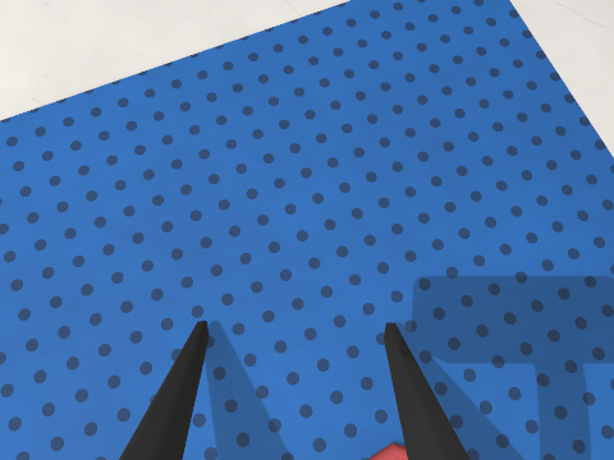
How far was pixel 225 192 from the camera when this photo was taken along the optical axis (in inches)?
6.55

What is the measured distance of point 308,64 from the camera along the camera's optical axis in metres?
0.183

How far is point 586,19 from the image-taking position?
19.6cm

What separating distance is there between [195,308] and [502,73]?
0.161m

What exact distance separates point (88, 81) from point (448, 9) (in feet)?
0.531

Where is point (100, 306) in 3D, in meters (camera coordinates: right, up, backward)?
(-0.076, -0.028, -0.153)

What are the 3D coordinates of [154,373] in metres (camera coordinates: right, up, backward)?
(-0.054, -0.051, -0.148)

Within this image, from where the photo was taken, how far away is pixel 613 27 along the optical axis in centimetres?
19.5

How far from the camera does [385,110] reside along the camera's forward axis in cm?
17.8

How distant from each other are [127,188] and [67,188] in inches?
0.93

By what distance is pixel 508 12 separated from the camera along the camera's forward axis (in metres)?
0.193

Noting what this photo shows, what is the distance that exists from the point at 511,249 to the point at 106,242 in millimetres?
155

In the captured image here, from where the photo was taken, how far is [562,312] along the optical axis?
0.159 meters

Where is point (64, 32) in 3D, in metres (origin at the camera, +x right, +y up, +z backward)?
(-0.108, 0.088, -0.185)

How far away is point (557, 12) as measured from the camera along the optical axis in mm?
196

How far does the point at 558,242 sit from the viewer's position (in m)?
0.166
